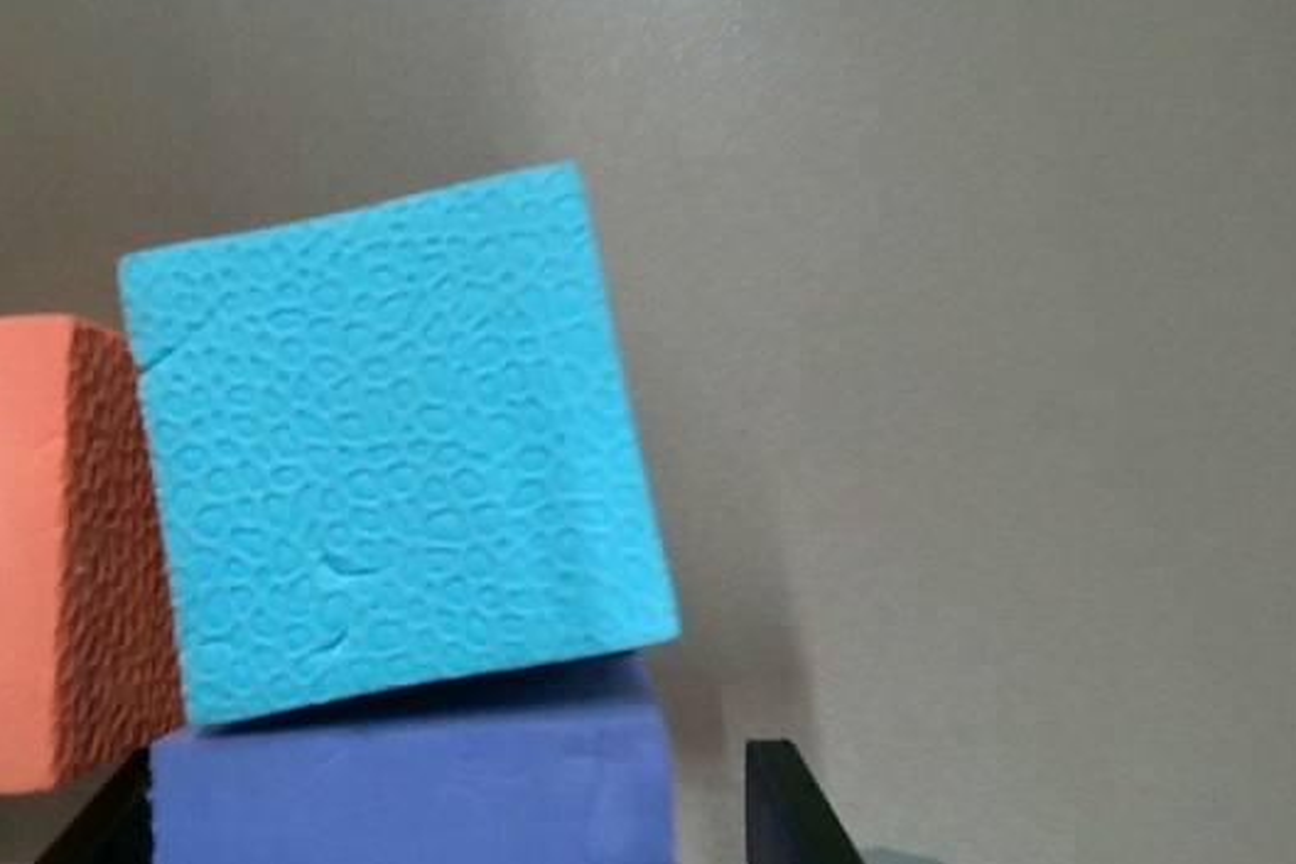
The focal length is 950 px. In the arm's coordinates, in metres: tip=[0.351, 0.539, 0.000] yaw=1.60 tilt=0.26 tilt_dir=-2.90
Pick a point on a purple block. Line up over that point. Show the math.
Purple block: pixel (462, 838)
Going straight down, the gripper lands at: (468, 759)
Gap right in the picture: about 0.006 m
Gap up in the picture: about 0.003 m
Picture right, in the arm's axes = (cos(yaw), sin(yaw)) = (cos(1.60), sin(1.60)) = (-0.029, 1.000)
Picture up, in the arm's axes = (-sin(yaw), cos(yaw)) = (-1.000, -0.029)
Move = gap right * picture right + gap up * picture up = 0.006 * (-0.029, 1.000) + 0.003 * (-1.000, -0.029) = (-0.003, 0.006) m
Goal = tip + move = (0.351, 0.539) + (-0.003, 0.006) = (0.348, 0.545) m
Distance to move = sqrt((-0.003)^2 + 0.006^2) = 0.007 m
Already lined up (within 0.02 m)? 0.007 < 0.02, so yes
